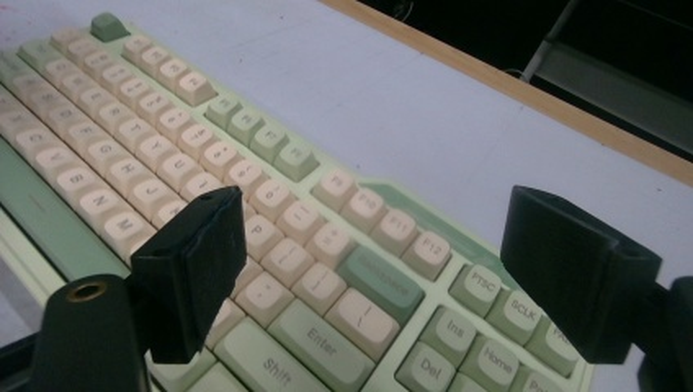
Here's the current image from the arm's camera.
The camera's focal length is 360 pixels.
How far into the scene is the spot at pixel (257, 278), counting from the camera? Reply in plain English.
Roughly 0.148 meters.
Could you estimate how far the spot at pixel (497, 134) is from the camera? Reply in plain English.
The spot at pixel (497, 134) sits about 0.309 meters away.
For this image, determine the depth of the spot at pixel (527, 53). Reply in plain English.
Looks like 1.452 meters.
